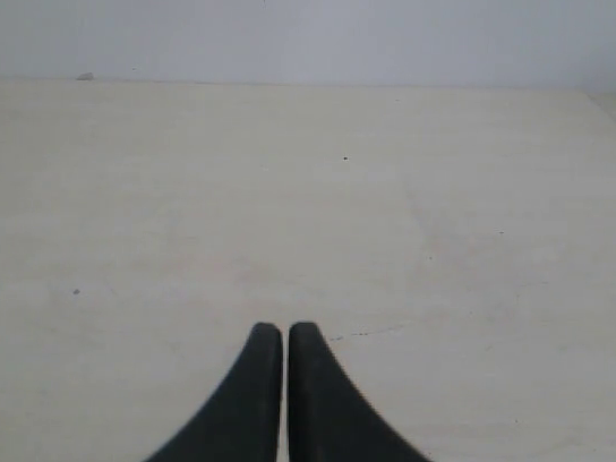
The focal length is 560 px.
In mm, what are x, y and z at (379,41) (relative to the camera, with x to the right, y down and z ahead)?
(82, -218, 637)

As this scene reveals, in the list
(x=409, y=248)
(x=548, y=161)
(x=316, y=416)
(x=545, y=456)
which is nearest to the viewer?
(x=316, y=416)

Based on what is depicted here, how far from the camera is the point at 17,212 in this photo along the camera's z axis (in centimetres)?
43.3

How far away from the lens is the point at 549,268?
41.0 cm

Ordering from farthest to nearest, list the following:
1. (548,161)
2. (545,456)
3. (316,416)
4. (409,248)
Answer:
(548,161)
(409,248)
(545,456)
(316,416)

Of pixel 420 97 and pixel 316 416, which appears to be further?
pixel 420 97

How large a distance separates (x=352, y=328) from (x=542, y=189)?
255 millimetres

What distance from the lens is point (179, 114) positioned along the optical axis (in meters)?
0.592

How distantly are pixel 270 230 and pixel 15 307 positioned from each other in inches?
7.10

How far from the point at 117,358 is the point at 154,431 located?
0.056 metres

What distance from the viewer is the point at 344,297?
1.227 ft

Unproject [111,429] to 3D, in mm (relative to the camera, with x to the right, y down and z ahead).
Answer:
(-99, 100, 286)

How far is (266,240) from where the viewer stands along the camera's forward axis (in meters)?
0.420

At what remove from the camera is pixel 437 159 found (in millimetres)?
540

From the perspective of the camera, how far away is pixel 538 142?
578mm

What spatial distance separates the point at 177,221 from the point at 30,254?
0.345 ft

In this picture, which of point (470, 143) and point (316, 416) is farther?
point (470, 143)

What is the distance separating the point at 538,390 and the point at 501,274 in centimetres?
10.0

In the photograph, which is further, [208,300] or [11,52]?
[11,52]

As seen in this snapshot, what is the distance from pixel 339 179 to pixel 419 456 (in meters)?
0.435

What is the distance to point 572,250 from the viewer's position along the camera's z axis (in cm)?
42.9

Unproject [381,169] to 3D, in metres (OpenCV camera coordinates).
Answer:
(0.068, -0.057, 0.518)

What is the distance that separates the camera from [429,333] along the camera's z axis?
352 millimetres
